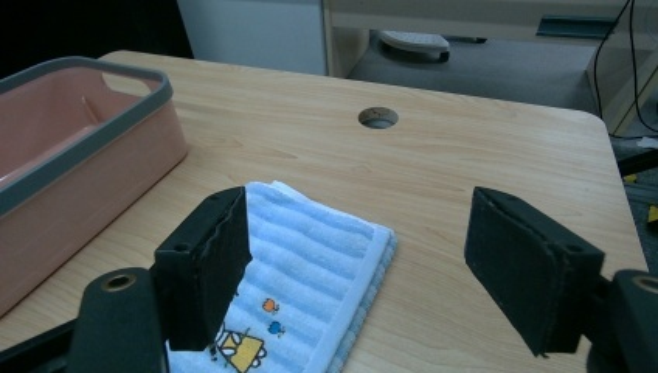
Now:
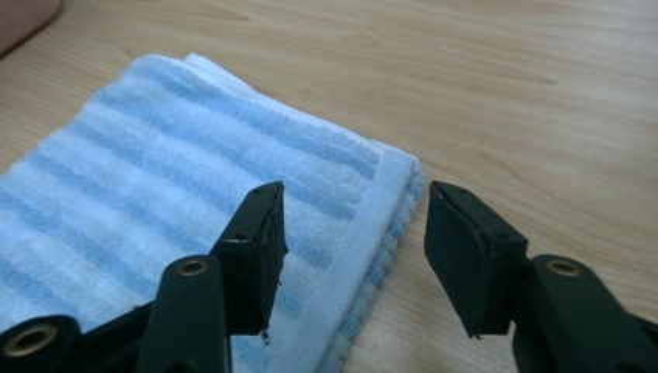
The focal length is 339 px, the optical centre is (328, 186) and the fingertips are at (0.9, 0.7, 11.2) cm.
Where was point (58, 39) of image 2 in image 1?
[188, 170]
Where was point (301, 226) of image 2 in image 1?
[340, 263]
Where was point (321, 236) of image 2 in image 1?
[349, 266]
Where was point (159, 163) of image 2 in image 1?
[267, 236]
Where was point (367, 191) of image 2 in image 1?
[369, 245]
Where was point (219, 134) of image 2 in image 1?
[296, 221]
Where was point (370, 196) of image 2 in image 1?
[371, 247]
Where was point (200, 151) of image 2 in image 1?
[287, 229]
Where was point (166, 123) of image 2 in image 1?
[267, 216]
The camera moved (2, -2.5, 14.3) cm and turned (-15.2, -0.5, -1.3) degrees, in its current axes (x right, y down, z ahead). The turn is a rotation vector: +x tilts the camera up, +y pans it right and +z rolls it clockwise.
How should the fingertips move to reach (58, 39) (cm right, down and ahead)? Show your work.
Same point in image 1: (188, 170)
Lens distortion: small
With the camera's turn undone = (188, 170) rotated by (15.2, 0.5, 1.3) degrees = (186, 73)
Parallax in x = 186 - 58 = 128 px
Pixels from centre = 186 - 328 = -142 px
Depth = (focal length · move right - pixels from centre · move ahead) / parallax = (339 · 2 - (-142) · 14.3) / 128 = (678 - (-2030.6)) / 128 = 2708.6 / 128 = 21.2 cm
Right of the camera ≈ -17.1 cm
Down from the camera ≈ -9.3 cm
From the fingertips = (right, down, depth) - fingertips = (-17.1, -9.3, 21.2) - (0.9, 0.7, 11.2) = (-18.0, -10.0, 10.0) cm
Would closing now pinch that exact spot? no
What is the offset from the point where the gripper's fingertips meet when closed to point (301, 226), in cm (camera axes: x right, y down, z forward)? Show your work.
Same point in image 1: (340, 263)
Lens distortion: small
With the camera's turn undone = (340, 263) rotated by (15.2, 0.5, 1.3) degrees = (342, 172)
Parallax in y = 172 - 226 = -54 px
Pixels from centre = 172 - 186 = -14 px
Depth = (focal length · move down - pixels from centre · move ahead) / parallax = (339 · (-2.5) - (-14) · 14.3) / (-54) = (-847.5 - (-200.2)) / (-54) = -647.3 / (-54) = 12.0 cm
Right of the camera = (x - centre x) · depth / focal length = (301 - 328) · 12.0 / 339 = -1.0 cm
Down from the camera = (y - centre y) · depth / focal length = (226 - 186) · 12.0 / 339 = 1.4 cm
From the fingertips = (right, down, depth) - fingertips = (-1.0, 1.4, 12.0) - (0.9, 0.7, 11.2) = (-1.9, 0.7, 0.8) cm
Would closing now pinch that exact spot? yes
